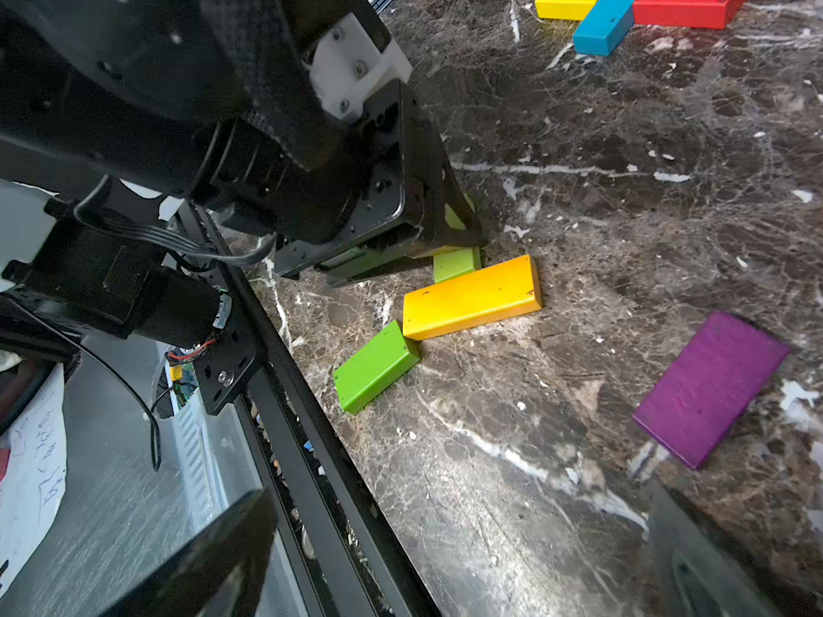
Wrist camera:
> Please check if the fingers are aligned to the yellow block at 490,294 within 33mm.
yes
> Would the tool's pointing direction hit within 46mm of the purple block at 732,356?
no
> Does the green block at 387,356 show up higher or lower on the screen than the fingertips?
In the camera image, the green block at 387,356 appears higher than the fingertips.
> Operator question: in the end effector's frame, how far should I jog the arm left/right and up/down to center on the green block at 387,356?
It's 45mm to the left and 54mm down in the gripper's frame.
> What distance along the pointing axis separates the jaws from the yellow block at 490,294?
Around 136mm forward.
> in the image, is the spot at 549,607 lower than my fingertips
Yes.
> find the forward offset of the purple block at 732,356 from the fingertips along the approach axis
About 64mm along the axis.
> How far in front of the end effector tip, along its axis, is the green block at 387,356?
About 137mm.
